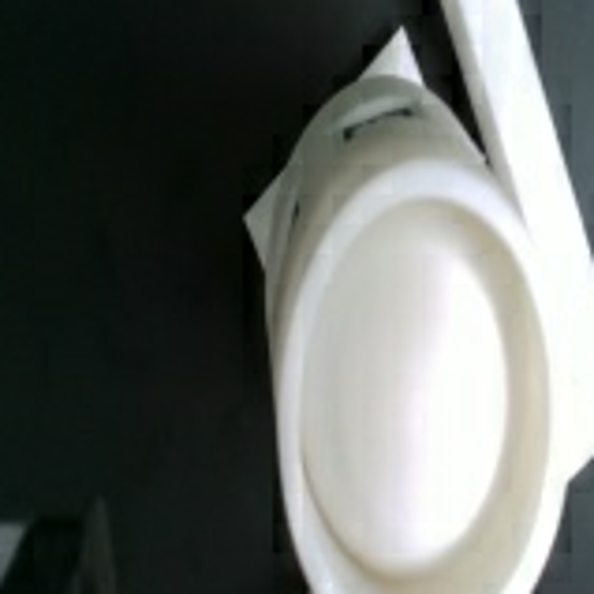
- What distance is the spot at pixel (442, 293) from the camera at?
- ~128 mm.
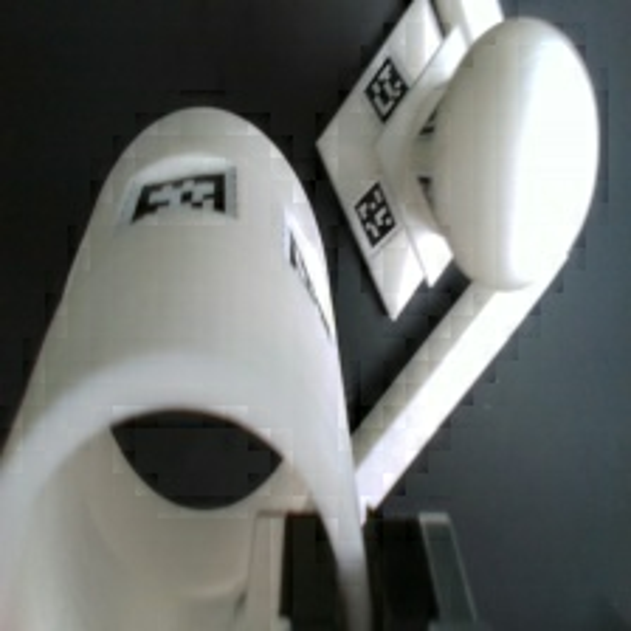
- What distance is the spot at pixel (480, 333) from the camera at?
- ~290 mm.
